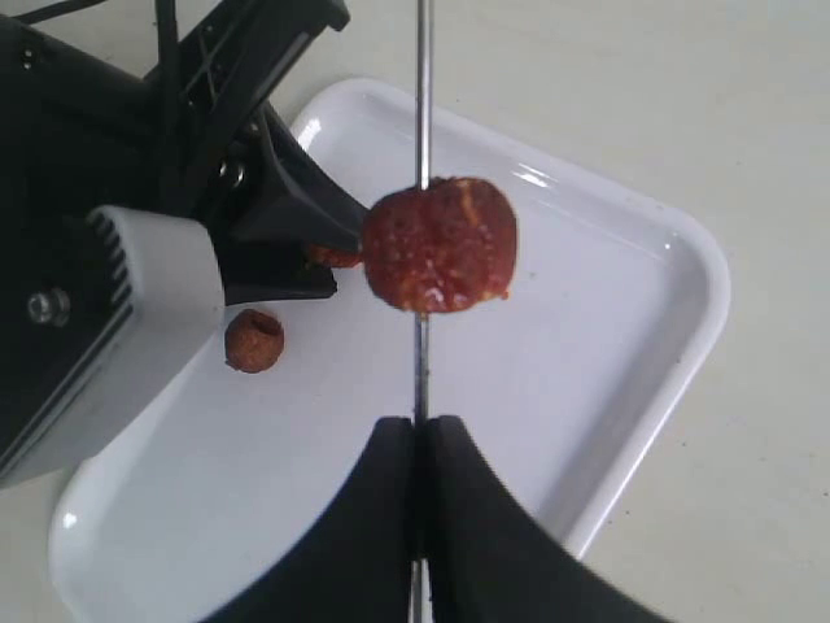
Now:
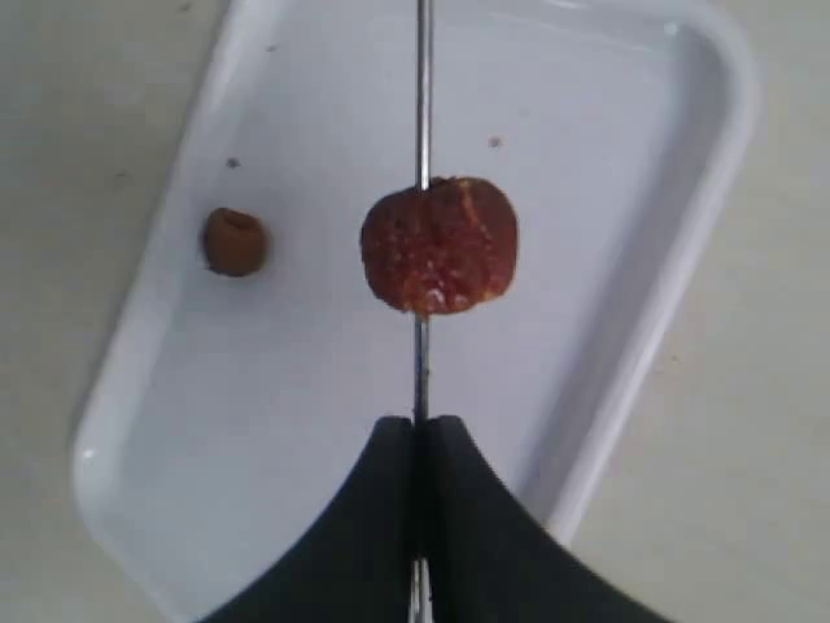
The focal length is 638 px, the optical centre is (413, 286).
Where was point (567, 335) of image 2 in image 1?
[550, 477]
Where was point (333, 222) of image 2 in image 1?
[349, 336]
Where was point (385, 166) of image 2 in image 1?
hidden
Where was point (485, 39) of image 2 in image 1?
hidden
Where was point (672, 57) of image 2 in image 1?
[662, 253]
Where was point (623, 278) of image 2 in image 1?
[604, 434]
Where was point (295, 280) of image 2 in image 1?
[304, 383]
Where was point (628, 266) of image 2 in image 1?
[609, 424]
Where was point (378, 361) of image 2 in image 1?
hidden
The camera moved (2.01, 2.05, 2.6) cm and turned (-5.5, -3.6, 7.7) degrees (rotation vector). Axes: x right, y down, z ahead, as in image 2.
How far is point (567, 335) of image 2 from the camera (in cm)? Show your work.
Same point in image 1: (550, 477)
Lens distortion: small
With the camera's turn undone = (550, 477) rotated by (5.5, 3.6, -7.7) degrees = (609, 392)
Parallax in y = 392 - 335 = 57 px
Pixels from centre = 392 - 286 = 106 px
Depth = (focal length × move down - pixels from centre × move ahead) / parallax = (638 × 2.05 - 106 × 2.6) / 57 = (1307.9 - 275.6) / 57 = 1032.3 / 57 = 18.1 cm
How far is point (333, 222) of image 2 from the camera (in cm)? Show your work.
Same point in image 1: (349, 336)
Lens distortion: small
With the camera's turn undone = (349, 336) rotated by (5.5, 3.6, -7.7) degrees = (392, 280)
Parallax in x = 392 - 333 = 59 px
Pixels from centre = 392 - 413 = -21 px
Depth = (focal length × move right - pixels from centre × move ahead) / parallax = (638 × 2.01 - (-21) × 2.6) / 59 = (1282.38 - (-54.6)) / 59 = 1336.98 / 59 = 22.7 cm
